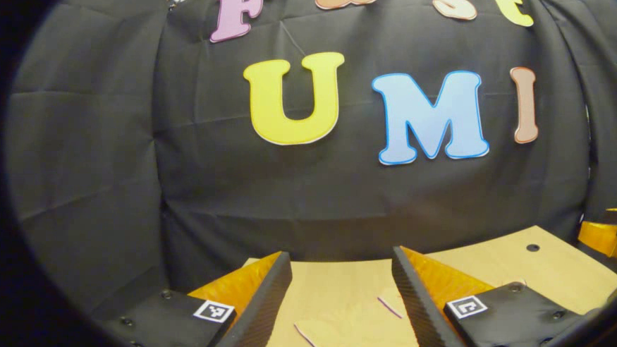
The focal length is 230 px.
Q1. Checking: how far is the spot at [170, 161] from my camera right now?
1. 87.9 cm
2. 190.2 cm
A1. 1

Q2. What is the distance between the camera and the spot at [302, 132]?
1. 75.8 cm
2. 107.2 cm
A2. 1

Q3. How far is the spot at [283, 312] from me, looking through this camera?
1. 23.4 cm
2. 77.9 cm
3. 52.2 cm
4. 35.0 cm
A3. 3

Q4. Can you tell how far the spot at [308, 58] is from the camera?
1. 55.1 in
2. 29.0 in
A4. 2

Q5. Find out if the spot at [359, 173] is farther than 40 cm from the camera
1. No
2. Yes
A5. 2

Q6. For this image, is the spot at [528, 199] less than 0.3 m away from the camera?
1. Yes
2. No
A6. 2

